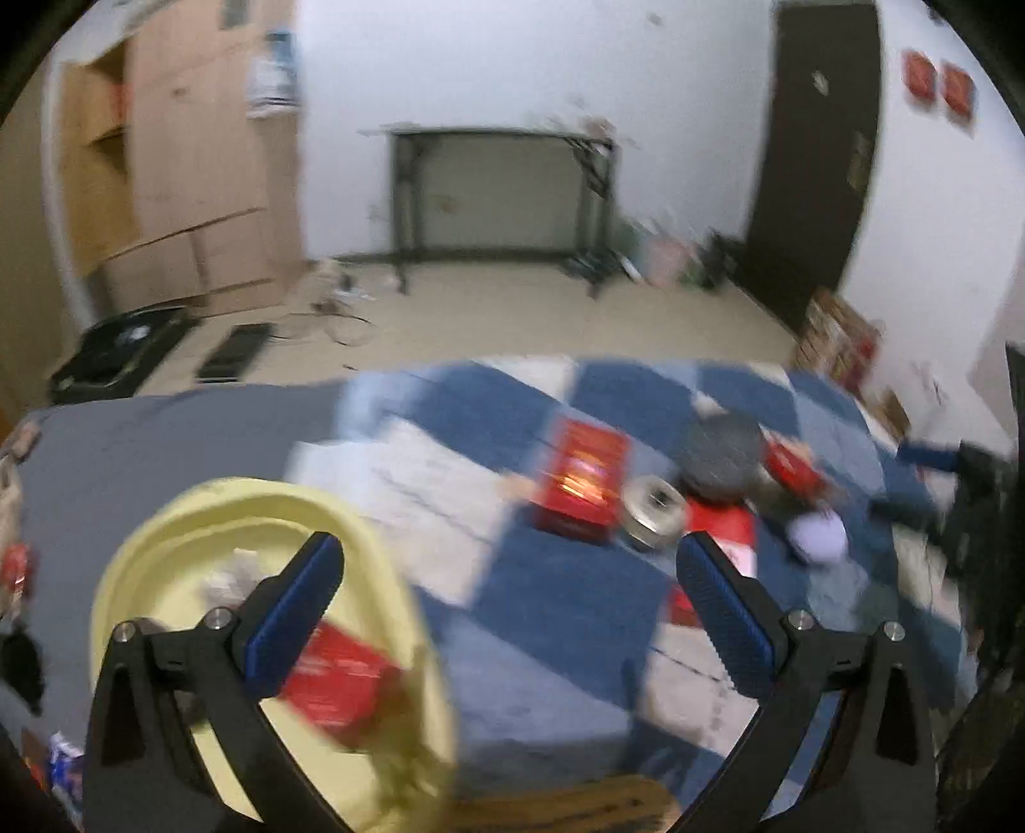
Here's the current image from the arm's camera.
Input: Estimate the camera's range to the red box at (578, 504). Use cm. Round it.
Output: 25 cm.
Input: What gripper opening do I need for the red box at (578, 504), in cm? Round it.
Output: 5 cm.
